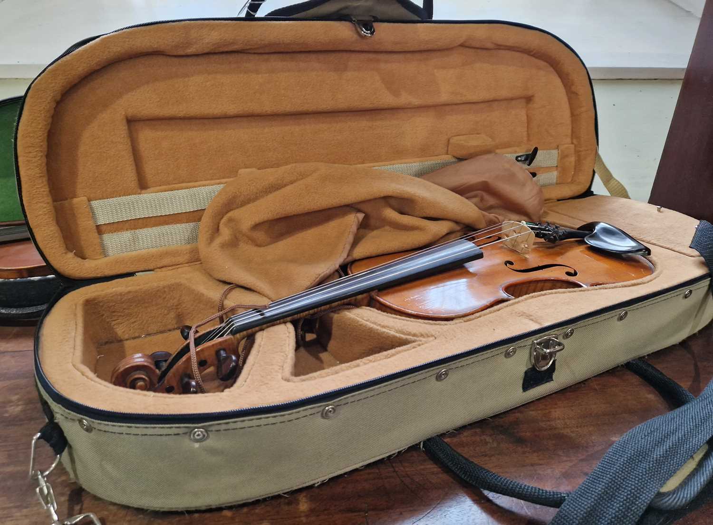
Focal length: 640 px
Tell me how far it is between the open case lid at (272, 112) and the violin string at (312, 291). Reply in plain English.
The violin string at (312, 291) lies at a distance from the open case lid at (272, 112) of about 23.4 centimeters.
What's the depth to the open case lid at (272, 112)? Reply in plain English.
The range from the camera to the open case lid at (272, 112) is 76.6 centimeters.
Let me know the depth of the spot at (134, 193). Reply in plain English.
Measured from the camera, the spot at (134, 193) is 72.7 centimeters away.
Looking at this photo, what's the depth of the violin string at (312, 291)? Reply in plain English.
In this image, the depth of the violin string at (312, 291) is roughly 67.8 centimeters.
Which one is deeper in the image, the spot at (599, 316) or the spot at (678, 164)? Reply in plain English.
Checking the spot at (678, 164) against the spot at (599, 316), the farther from the camera turns out to be the spot at (678, 164).
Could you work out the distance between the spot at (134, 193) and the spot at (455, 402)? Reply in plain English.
Straight-line distance, the spot at (134, 193) to the spot at (455, 402): 42.1 centimeters.
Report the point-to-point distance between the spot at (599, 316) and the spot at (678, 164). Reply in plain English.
The spot at (599, 316) and the spot at (678, 164) sit about 42.8 centimeters from each other.
